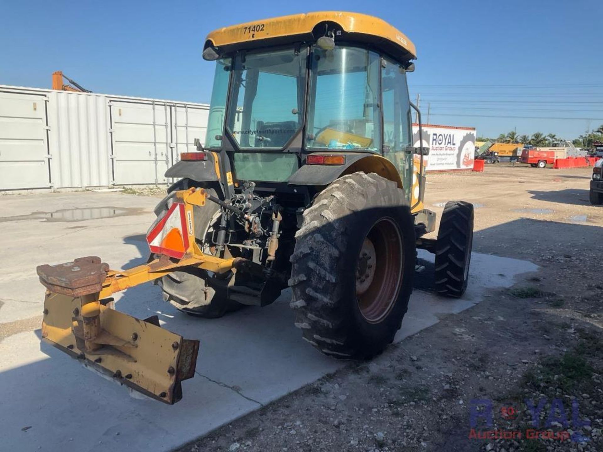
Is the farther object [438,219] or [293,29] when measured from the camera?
[438,219]

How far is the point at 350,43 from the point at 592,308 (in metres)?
3.93

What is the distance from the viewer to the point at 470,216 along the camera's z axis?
5695 mm

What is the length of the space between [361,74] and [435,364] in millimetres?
2520

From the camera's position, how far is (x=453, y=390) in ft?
11.6

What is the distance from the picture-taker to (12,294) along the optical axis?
5512 mm

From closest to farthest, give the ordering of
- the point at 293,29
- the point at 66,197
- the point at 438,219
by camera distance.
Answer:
the point at 293,29, the point at 438,219, the point at 66,197

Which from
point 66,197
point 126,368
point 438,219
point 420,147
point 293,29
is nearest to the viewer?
point 126,368

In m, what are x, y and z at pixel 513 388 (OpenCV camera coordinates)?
(1.57, 1.20, 3.57)

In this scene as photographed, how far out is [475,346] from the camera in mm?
4324

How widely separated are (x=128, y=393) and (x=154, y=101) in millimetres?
14914

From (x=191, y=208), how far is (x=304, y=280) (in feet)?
3.20

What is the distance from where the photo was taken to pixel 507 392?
3521 millimetres

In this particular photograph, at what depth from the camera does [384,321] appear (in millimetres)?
3967

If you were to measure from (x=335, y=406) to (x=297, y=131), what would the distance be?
7.08ft

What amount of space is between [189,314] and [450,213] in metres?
3.18

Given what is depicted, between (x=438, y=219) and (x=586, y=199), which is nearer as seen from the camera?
(x=438, y=219)

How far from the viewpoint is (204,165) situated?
447 centimetres

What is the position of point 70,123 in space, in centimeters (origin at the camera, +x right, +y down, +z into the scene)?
(-732, -326, 1527)

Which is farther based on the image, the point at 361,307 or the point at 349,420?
the point at 361,307

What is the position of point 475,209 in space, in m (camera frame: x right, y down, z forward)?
(4.93, -0.47, 13.62)

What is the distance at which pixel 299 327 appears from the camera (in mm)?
3469

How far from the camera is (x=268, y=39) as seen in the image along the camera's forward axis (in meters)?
4.05
